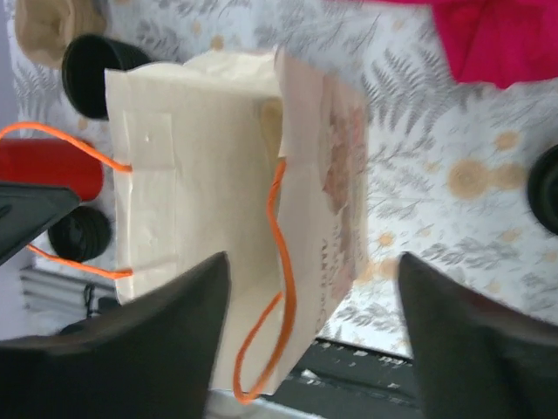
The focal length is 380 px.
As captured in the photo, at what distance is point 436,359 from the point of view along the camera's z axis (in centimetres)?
9.6

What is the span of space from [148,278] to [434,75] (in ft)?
1.154

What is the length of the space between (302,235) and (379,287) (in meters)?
0.274

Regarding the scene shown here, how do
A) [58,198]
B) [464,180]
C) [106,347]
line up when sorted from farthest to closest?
[464,180] > [58,198] > [106,347]

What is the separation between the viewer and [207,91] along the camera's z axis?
1.036ft

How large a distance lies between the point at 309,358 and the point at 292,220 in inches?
14.70

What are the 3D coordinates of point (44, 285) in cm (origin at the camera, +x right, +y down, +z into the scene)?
(-44.2, 14.5, 75.1)

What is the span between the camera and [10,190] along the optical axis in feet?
0.824

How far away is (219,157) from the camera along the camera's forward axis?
13.85 inches

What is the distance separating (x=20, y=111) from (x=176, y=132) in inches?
21.47

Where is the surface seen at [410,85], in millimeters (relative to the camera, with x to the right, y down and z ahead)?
(148, -139, 414)

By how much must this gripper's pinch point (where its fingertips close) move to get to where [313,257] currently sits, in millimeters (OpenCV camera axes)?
(10, 12, 102)

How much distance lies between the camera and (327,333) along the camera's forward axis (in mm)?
515

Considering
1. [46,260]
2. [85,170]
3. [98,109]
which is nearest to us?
[98,109]

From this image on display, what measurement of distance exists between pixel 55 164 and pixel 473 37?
565 mm

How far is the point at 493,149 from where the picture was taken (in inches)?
15.31

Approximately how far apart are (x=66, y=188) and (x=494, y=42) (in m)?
0.392

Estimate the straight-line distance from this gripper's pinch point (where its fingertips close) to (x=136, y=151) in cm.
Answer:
17.5

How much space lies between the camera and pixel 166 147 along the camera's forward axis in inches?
11.52

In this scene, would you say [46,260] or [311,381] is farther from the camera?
[46,260]

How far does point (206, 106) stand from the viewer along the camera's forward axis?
1.062 ft

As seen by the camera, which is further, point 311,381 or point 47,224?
point 311,381

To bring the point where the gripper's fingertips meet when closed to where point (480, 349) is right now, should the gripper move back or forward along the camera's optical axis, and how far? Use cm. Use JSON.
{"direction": "back", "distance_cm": 8.0}

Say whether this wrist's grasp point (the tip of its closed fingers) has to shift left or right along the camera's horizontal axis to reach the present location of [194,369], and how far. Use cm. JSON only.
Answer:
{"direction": "left", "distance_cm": 3.7}

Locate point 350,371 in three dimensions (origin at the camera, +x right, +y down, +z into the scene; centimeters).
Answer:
(9.8, 22.3, 51.0)

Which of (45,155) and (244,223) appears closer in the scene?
(244,223)

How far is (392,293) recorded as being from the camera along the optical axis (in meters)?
0.466
